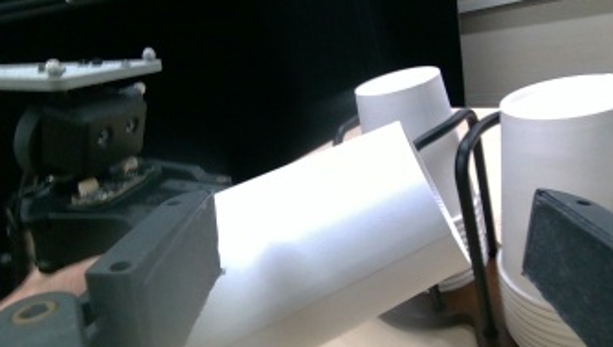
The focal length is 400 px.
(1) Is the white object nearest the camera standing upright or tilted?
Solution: It is tilted onto its side at an angle.
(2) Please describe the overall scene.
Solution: Several white cups are in view, with one tilted in the foreground between dark gripper fingers and others stacked behind it and to the right. Black curved bars stand among the cups, and dark mechanical parts with a pale plate on top appear on the left. The background is largely black, with a pale wall at the upper right.
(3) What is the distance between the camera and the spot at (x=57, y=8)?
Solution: 1079 mm.
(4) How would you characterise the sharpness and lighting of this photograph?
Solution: The image is somewhat soft and grainy, with bright highlights on the white surfaces and a very dark area behind them.
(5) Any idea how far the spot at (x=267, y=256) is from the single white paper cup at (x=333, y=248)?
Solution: The distance is about 19 mm.
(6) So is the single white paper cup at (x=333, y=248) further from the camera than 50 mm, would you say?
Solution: yep
